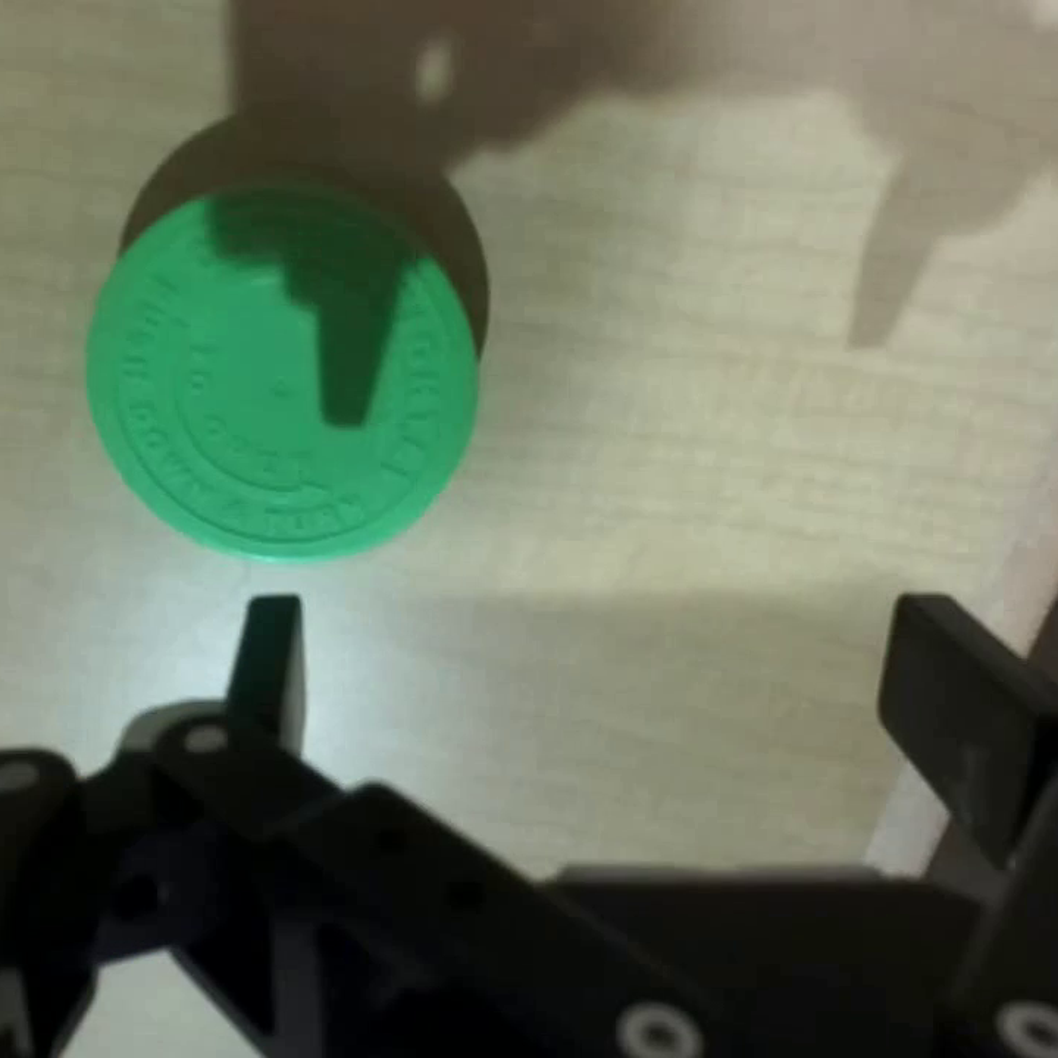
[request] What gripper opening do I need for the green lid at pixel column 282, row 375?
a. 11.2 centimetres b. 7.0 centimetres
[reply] b. 7.0 centimetres
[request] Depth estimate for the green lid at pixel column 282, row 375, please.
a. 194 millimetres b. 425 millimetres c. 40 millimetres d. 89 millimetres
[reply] a. 194 millimetres
